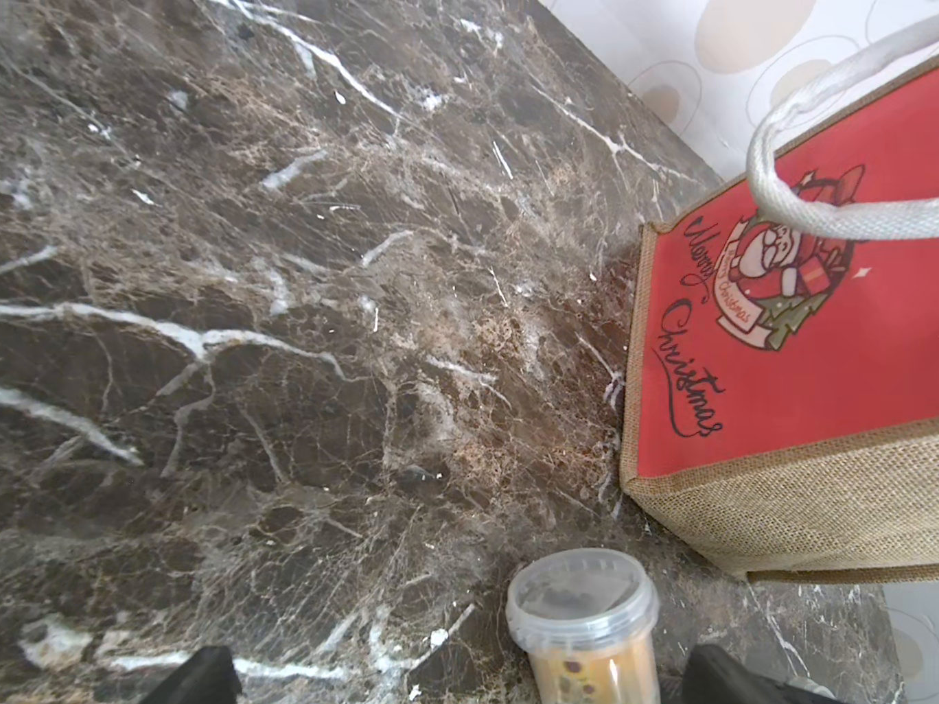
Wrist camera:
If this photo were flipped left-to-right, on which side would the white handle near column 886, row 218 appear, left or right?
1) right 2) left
2) left
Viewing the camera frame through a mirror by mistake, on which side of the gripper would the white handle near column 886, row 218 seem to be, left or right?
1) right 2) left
2) left
